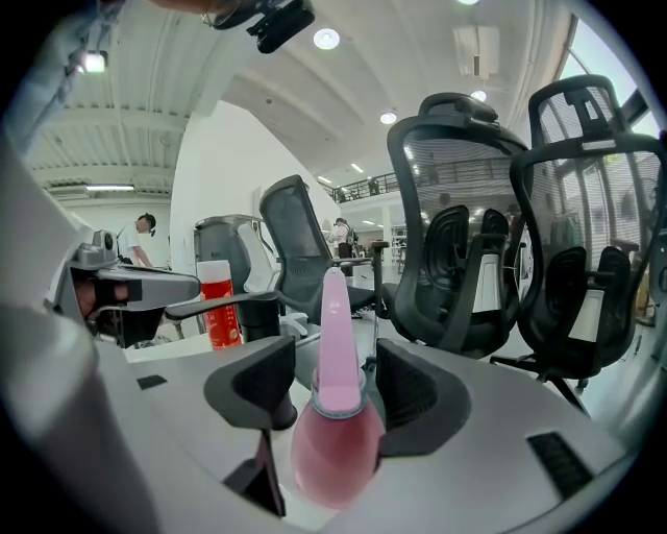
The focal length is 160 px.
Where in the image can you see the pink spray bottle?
(336, 343)

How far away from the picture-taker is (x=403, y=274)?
46.9cm

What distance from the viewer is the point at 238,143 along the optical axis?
2.11 metres

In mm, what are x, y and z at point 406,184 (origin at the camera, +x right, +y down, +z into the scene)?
(192, -209, 367)

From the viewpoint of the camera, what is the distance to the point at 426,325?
0.40 meters

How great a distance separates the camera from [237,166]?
2.13 m

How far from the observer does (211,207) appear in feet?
5.54

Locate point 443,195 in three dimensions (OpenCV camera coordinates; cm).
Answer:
(30.2, -18.8, 36.5)

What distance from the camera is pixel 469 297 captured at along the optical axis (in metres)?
0.34

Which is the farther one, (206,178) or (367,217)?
(367,217)

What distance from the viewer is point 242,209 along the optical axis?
232.2 cm

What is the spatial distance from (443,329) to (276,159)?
382.6 cm

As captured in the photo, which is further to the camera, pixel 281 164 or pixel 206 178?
pixel 281 164

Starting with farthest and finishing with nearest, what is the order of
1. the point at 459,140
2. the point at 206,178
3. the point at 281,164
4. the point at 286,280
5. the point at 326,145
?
the point at 326,145 → the point at 281,164 → the point at 206,178 → the point at 286,280 → the point at 459,140

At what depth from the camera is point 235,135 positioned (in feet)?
6.64

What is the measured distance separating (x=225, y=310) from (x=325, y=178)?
294.14 inches

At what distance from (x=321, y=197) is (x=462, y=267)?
4.21 metres

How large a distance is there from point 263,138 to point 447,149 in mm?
3676
